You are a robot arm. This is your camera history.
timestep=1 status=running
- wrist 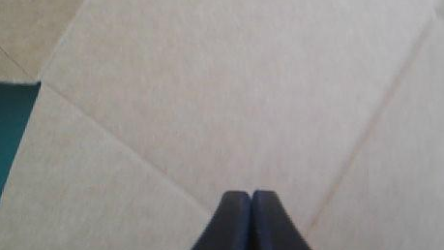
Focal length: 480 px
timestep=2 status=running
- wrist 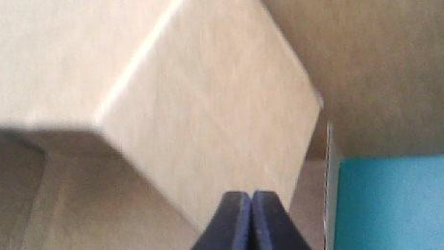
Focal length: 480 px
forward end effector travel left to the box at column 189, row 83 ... 7.5 cm
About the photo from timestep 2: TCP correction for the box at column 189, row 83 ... left by 2.4 cm and up by 1.3 cm
